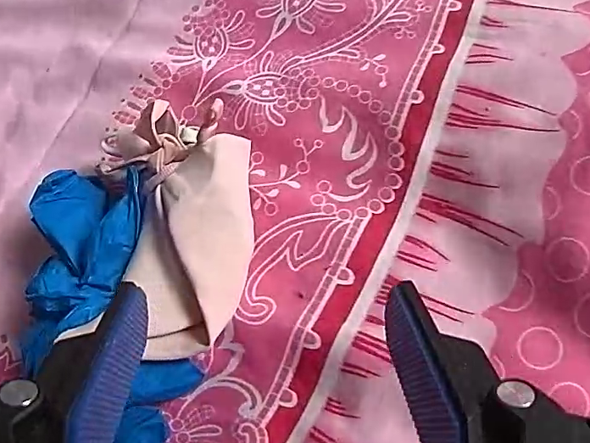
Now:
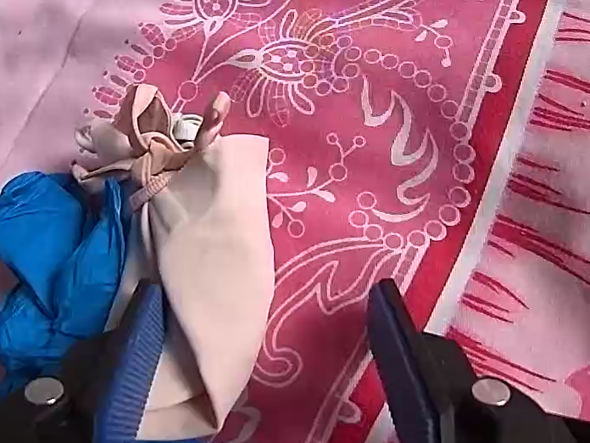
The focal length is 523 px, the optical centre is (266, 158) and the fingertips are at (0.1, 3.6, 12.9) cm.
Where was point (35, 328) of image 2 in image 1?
[67, 281]
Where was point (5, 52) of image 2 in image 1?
[34, 85]
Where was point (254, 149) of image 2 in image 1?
[241, 147]
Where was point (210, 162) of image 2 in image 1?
[208, 152]
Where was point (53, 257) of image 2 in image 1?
[83, 228]
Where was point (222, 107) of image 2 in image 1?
[218, 109]
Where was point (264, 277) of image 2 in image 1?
[247, 240]
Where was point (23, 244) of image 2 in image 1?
[59, 220]
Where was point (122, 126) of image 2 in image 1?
[141, 131]
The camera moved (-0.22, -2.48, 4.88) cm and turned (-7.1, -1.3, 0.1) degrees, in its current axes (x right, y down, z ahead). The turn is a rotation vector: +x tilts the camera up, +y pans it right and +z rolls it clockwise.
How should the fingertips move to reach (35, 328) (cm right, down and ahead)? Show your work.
In image 1: (67, 281)
Lens distortion: too large to triangulate
Estimated depth: about 12.7 cm
Right of the camera: about -6.3 cm
Down from the camera: about 4.7 cm
Offset = (right, down, depth) - fingertips = (-6.3, 4.7, 12.7) - (0.1, 3.6, 12.9) = (-6.4, 1.1, -0.2) cm
Would the fingertips close on that exact spot? no
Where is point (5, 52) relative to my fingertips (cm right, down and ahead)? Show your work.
In image 1: (34, 85)
Lens distortion: too large to triangulate
Estimated depth: about 21.7 cm
Right of the camera: about -12.1 cm
Down from the camera: about -4.9 cm
Offset = (right, down, depth) - fingertips = (-12.1, -4.9, 21.7) - (0.1, 3.6, 12.9) = (-12.2, -8.5, 8.8) cm
Would the fingertips close on that exact spot? no
